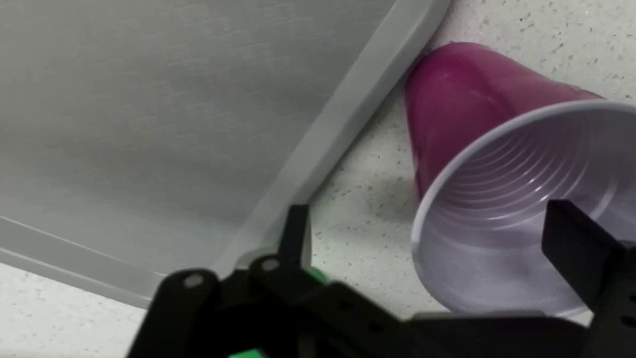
For this image, determine the depth of the purple cup at pixel (467,97). Give it in centimeters. Leave out the unit.
15.8
Give me the range from the camera to point (445,27). Give it in centimeters. Leave out the unit.
21.7
Estimate the distance from the camera to point (438,113). Give it in centimeters. Leave out the unit.
16.8
distance camera point (472,338)
Give it in centimeters. Leave out the unit.
8.6
Point (455,121) closer than 30 cm to the lens? Yes or no?
yes
